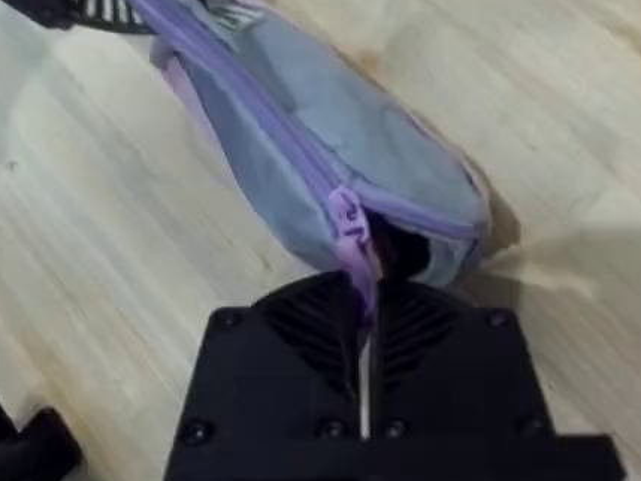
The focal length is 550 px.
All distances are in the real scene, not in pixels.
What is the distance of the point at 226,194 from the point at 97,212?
0.337 ft

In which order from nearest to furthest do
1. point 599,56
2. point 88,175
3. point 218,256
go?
point 599,56
point 218,256
point 88,175

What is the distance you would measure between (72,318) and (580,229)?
0.33 meters

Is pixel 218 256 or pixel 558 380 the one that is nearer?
pixel 558 380

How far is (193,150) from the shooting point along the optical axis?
348 mm

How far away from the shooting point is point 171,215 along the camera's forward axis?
357mm

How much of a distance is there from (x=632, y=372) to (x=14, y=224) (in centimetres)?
41.2

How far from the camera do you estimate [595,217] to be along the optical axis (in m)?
0.25

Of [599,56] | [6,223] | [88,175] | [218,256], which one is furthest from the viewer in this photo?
[6,223]

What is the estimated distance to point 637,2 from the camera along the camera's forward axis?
0.24m

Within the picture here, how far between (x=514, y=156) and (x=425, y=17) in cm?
8.7

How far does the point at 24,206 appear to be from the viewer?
0.41 m

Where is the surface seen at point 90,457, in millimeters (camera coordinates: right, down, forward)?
(-159, 151, 394)

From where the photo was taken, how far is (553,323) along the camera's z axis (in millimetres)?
264

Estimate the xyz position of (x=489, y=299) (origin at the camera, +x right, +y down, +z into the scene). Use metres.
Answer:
(0.087, 0.030, 0.276)

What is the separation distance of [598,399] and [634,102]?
143mm

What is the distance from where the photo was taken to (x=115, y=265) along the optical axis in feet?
1.24

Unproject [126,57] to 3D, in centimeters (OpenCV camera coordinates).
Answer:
(-12.6, -12.0, 36.6)

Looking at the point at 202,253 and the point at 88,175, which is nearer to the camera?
the point at 202,253

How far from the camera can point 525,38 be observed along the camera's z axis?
262mm

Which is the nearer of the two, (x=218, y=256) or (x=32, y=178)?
(x=218, y=256)

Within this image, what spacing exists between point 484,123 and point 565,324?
108mm

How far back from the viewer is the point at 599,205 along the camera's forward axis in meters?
0.25
